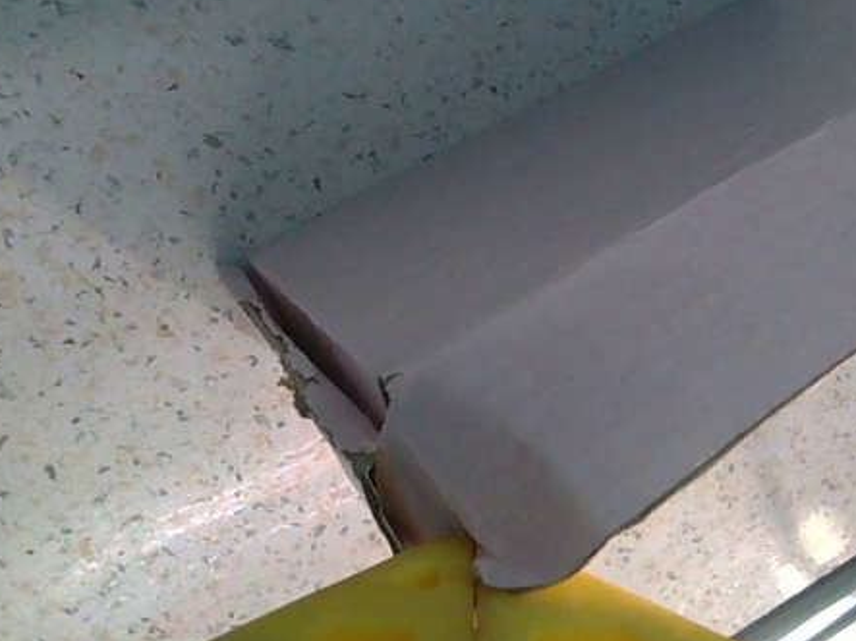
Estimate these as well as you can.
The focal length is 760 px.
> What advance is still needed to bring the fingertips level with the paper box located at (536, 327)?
0.6 inches.
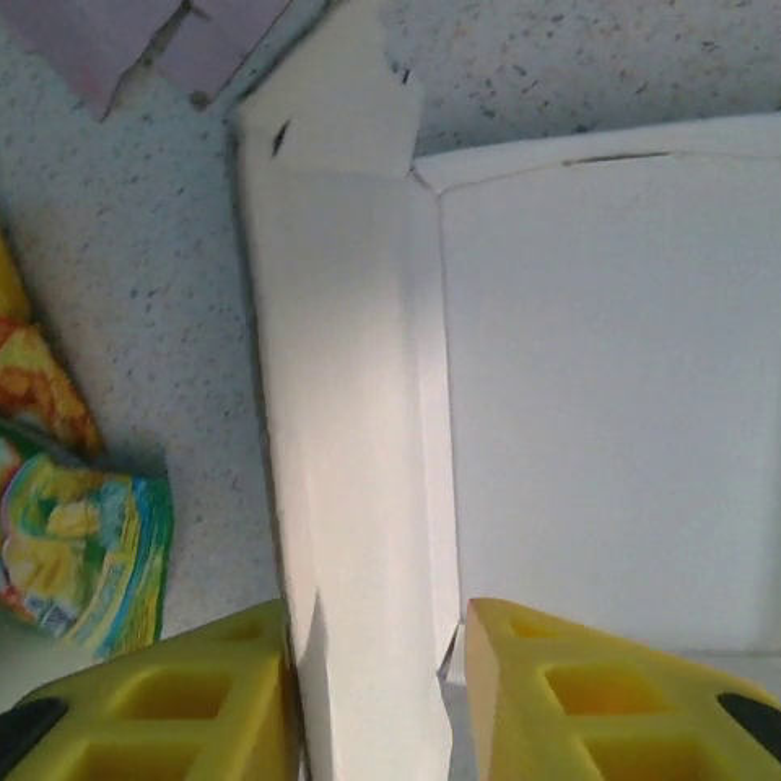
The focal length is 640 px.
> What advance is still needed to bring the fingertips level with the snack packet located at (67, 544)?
6.6 inches.
